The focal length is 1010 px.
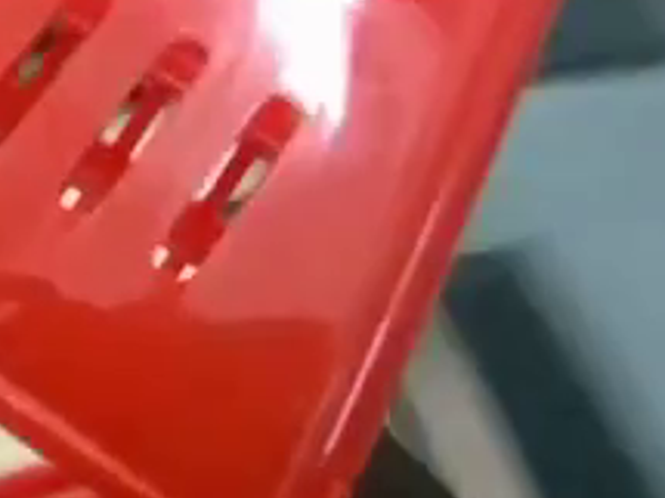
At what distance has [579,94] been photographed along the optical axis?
79.78 inches

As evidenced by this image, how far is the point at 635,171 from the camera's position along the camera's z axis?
75.07 inches

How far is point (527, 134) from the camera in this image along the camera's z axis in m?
1.924

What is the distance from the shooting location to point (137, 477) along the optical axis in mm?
72

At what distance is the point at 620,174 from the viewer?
189.4 cm

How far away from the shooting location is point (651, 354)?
1640 mm

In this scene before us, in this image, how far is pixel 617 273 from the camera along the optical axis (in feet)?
5.703

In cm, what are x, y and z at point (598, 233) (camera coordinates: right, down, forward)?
(43.6, -2.5, 178.9)

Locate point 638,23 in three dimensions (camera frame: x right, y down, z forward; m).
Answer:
(0.614, -0.464, 2.204)

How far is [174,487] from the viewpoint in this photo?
0.075m

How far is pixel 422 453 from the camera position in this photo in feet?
1.512

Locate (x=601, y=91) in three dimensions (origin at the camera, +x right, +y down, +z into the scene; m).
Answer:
(0.502, -0.302, 2.043)
